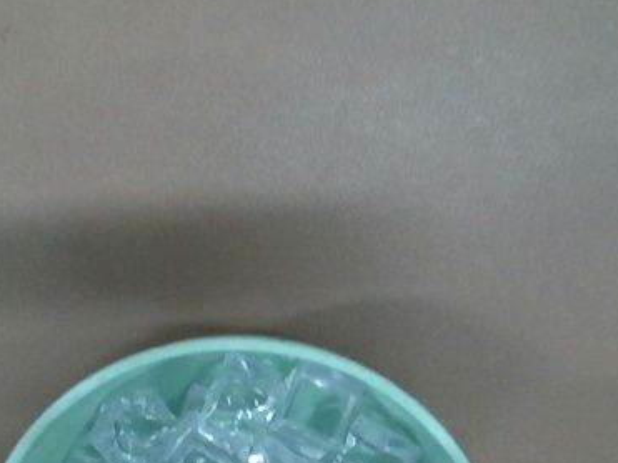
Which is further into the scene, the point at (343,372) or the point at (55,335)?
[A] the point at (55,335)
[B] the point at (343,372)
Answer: A
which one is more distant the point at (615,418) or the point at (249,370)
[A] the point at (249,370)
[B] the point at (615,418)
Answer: B
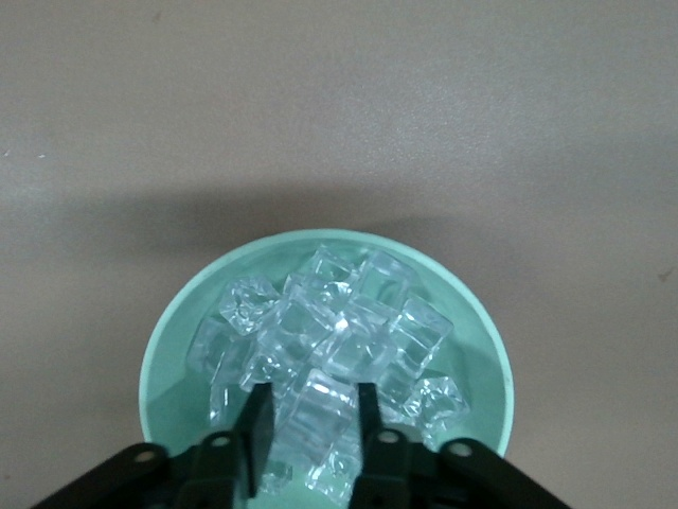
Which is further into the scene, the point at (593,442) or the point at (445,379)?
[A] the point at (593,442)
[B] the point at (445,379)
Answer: A
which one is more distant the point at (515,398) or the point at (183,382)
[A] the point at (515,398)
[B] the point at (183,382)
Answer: A
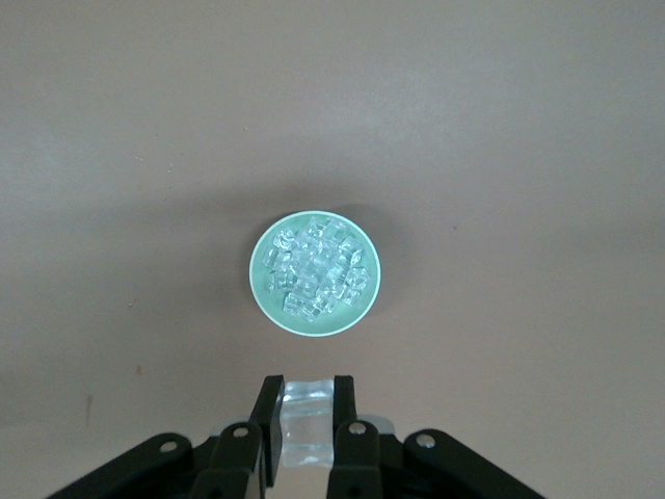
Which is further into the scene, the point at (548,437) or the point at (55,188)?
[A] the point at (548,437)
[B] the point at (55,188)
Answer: A
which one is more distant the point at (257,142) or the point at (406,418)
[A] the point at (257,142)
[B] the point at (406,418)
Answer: B
